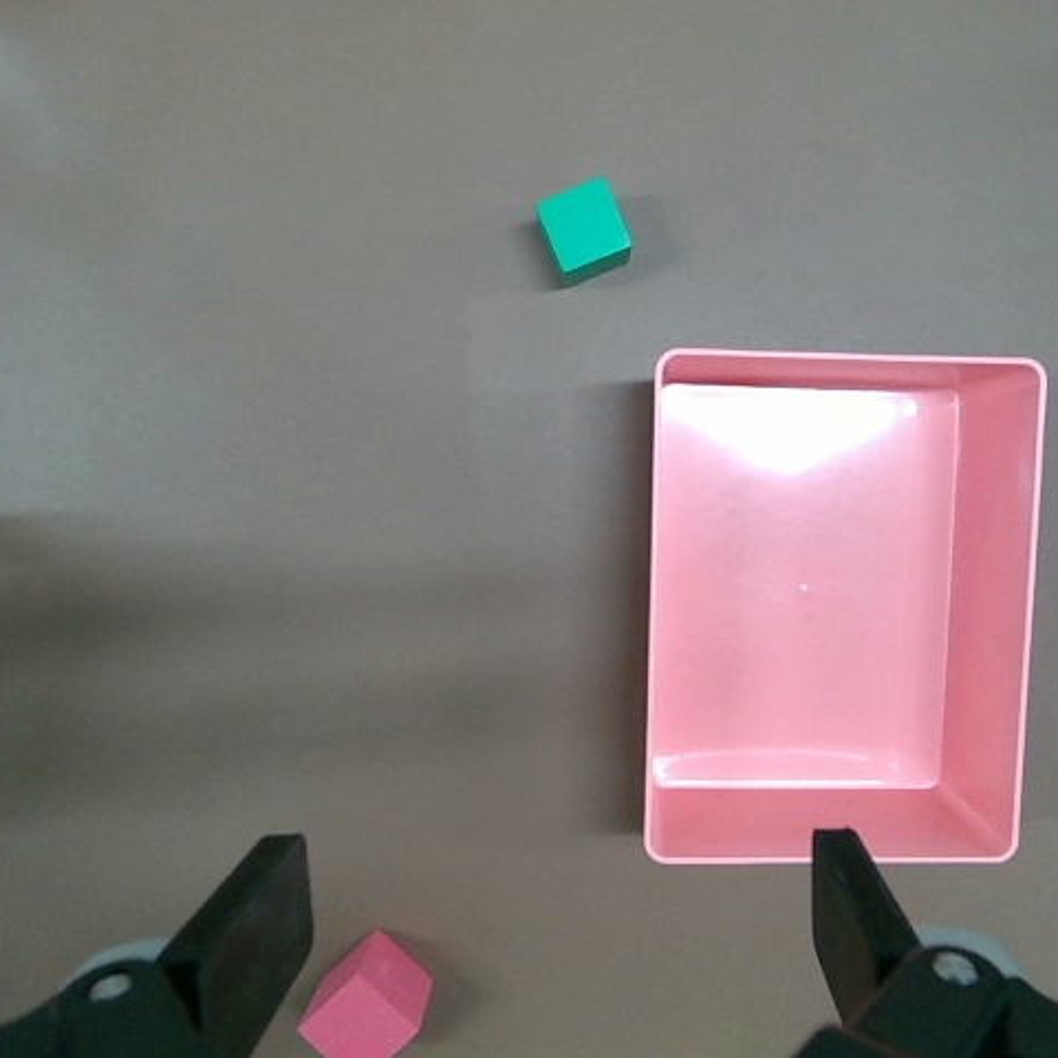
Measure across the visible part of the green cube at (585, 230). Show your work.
True size ≈ 5.1 cm
Edge pixels: (549, 245), (621, 216)
Size in the image = √((621 - 549)² + (245 - 216)²) = 78 px
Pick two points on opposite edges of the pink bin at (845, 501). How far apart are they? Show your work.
True size ≈ 25.6 cm
Edge pixels: (652, 605), (1031, 616)
Size in the image = √((1031 - 652)² + (616 - 605)²) = 379 px
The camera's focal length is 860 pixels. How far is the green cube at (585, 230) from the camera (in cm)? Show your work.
Distance from the camera = focal length · true size / size in the image = 860 · 5.1 / 78 = 56.2 cm
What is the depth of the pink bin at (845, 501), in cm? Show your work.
Distance from the camera = focal length · true size / size in the image = 860 · 25.6 / 379 = 58.1 cm
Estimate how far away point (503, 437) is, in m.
0.61
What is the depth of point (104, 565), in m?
0.61
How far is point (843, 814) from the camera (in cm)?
60.5
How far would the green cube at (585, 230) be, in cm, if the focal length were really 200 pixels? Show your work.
Distance from the camera = focal length · true size / size in the image = 200 · 5.1 / 78 = 13.1 cm
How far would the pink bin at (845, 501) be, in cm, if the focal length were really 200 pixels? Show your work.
Distance from the camera = focal length · true size / size in the image = 200 · 25.6 / 379 = 13.5 cm
